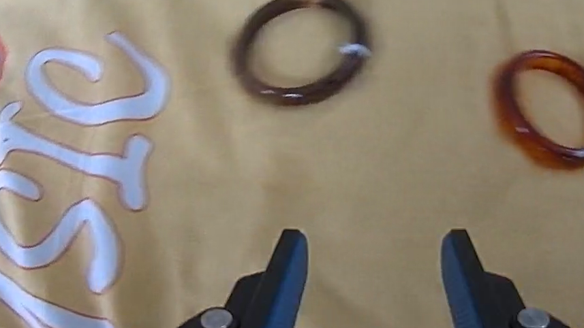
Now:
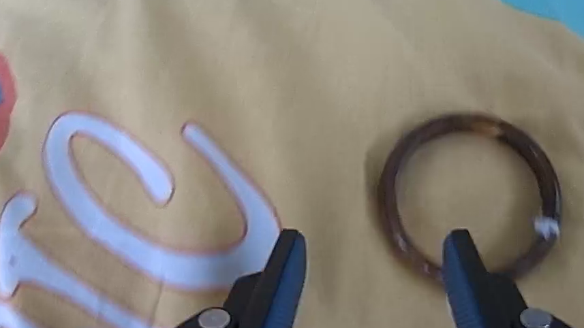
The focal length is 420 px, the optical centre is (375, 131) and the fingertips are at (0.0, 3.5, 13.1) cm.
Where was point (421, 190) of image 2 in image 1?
[265, 46]
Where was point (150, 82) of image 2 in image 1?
[89, 17]
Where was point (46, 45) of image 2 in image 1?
[24, 18]
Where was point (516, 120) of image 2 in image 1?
out of view
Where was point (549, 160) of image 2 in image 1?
[360, 11]
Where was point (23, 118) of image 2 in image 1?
[12, 63]
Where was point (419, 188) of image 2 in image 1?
[264, 46]
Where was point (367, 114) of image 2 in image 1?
[227, 9]
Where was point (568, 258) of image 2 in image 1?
[380, 73]
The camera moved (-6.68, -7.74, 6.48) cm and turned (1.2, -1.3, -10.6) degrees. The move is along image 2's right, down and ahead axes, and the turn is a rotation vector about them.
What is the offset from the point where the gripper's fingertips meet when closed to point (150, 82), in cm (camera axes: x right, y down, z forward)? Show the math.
In image 1: (89, 17)
Lens distortion: too large to triangulate
Estimated depth ~ 15.4 cm
Right of the camera ~ -9.3 cm
Down from the camera ~ -2.0 cm
From the fingertips = (right, down, depth) - fingertips = (-9.3, -2.0, 15.4) - (0.0, 3.5, 13.1) = (-9.3, -5.5, 2.3) cm
Between the fingers? no
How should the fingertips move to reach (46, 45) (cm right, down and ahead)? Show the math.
In image 1: (24, 18)
Lens distortion: too large to triangulate
Estimated depth ~ 15.5 cm
Right of the camera ~ -16.1 cm
Down from the camera ~ -4.2 cm
From the fingertips = (right, down, depth) - fingertips = (-16.1, -4.2, 15.5) - (0.0, 3.5, 13.1) = (-16.1, -7.7, 2.4) cm
Between the fingers? no
